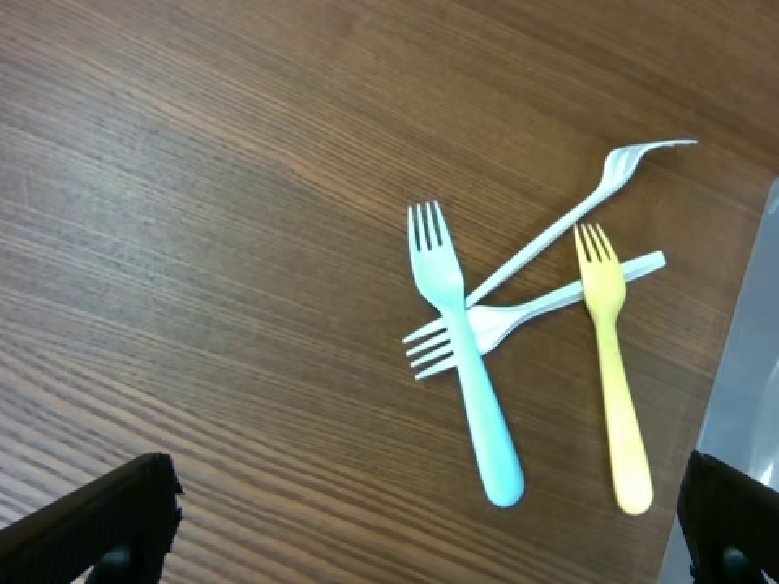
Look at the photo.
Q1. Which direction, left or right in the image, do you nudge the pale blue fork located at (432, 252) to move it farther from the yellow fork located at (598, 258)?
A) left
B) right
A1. A

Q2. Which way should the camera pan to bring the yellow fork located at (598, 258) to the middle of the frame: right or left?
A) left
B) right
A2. B

